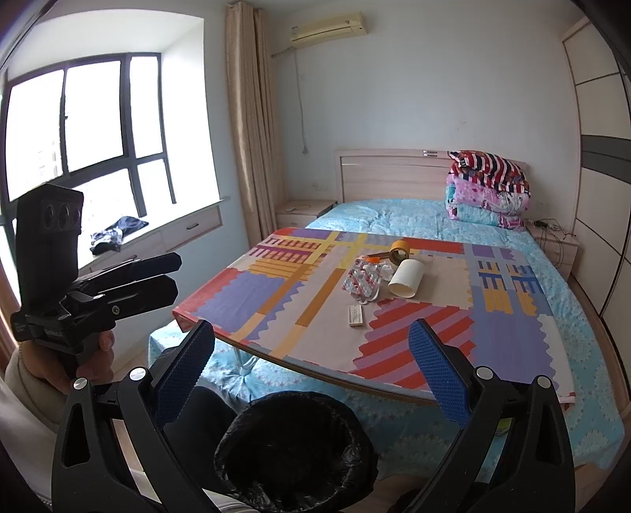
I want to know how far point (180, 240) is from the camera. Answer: Roughly 1.54 metres.
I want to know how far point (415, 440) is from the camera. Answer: Roughly 0.38 metres.
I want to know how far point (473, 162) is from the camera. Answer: Roughly 1.30 metres.
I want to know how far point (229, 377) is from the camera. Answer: Roughly 0.62 metres.
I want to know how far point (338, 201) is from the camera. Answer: Roughly 2.37 metres.
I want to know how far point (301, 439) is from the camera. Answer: Roughly 0.41 metres.
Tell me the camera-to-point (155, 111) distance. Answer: 1.67 metres from the camera.
